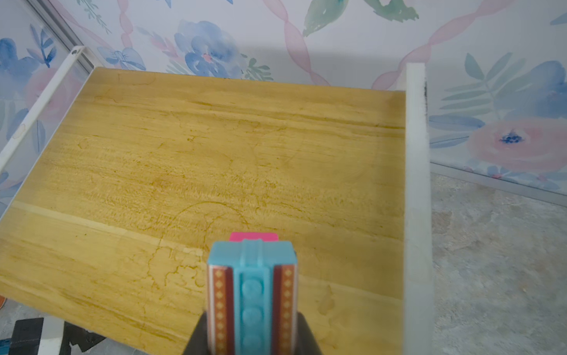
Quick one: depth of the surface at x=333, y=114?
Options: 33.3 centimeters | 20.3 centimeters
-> 20.3 centimeters
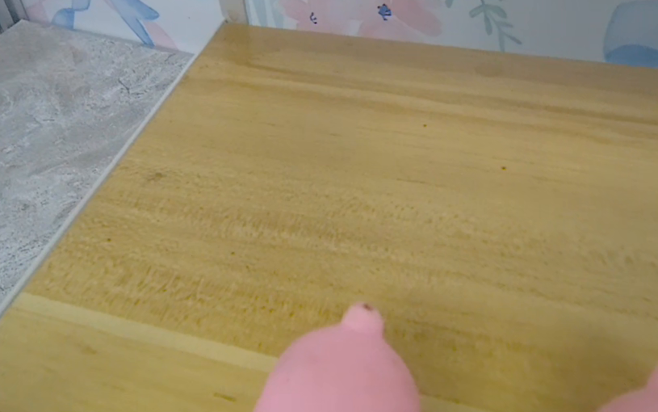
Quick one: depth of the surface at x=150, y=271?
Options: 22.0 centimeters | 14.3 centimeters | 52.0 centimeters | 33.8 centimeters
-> 14.3 centimeters
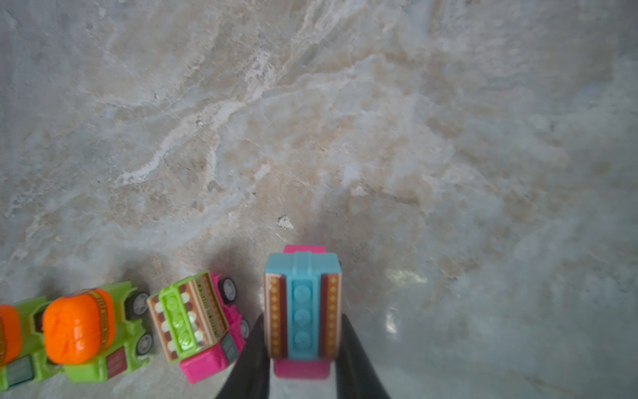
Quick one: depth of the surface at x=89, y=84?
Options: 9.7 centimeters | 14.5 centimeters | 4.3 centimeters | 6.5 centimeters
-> 14.5 centimeters
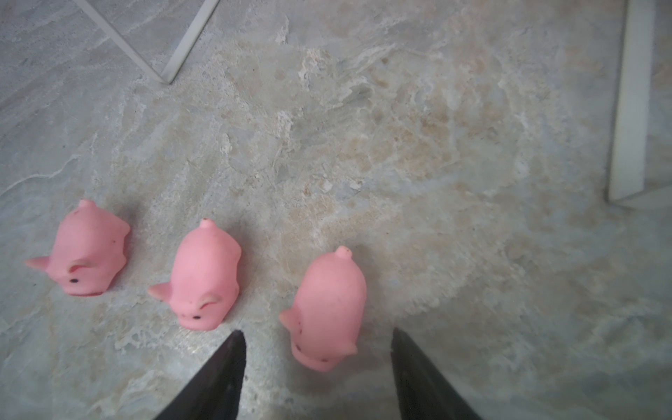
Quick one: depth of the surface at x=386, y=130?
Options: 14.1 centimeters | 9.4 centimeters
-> 14.1 centimeters
